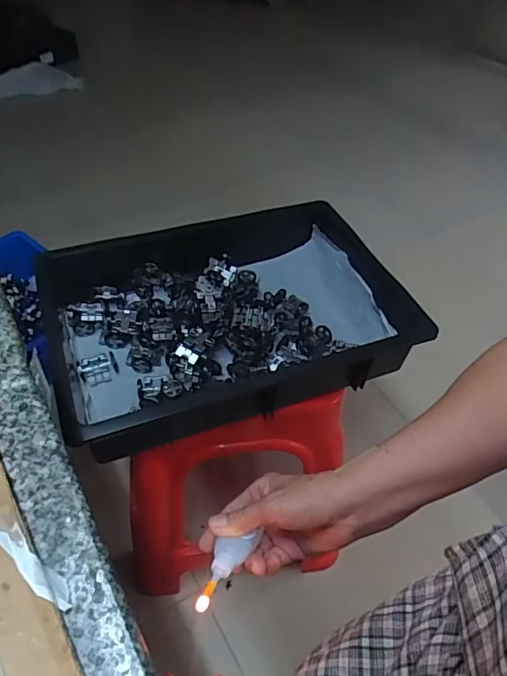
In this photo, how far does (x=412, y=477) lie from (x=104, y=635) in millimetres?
244

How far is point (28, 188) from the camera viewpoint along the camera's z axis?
205.9 centimetres

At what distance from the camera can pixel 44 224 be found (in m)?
2.160

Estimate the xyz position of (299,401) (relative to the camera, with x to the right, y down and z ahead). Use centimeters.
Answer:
(5.8, 8.0, 62.2)

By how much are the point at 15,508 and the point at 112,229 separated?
217.5 centimetres

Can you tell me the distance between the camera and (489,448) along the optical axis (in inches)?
14.67

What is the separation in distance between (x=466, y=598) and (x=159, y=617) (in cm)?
81.5

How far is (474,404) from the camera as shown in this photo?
374mm

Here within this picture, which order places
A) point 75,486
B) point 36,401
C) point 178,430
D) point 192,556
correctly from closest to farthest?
1. point 75,486
2. point 36,401
3. point 178,430
4. point 192,556

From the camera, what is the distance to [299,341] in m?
0.665

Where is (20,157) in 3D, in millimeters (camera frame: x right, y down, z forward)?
(-946, -731, 2009)

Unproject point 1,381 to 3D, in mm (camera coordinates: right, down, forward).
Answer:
(-169, 30, 333)

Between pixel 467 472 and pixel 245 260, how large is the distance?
49.4 cm

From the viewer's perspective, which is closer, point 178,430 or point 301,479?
point 301,479

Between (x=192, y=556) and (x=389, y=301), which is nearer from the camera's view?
(x=389, y=301)

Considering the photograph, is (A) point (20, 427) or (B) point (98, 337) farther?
(B) point (98, 337)

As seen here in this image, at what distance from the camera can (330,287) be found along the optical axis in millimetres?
745

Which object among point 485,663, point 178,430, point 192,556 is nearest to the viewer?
point 485,663

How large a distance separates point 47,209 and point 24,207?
0.092m

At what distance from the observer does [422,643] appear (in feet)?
0.960

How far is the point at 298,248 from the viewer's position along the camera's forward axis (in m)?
0.799

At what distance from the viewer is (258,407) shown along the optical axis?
0.583 m

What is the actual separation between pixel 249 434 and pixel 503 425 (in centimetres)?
34.4
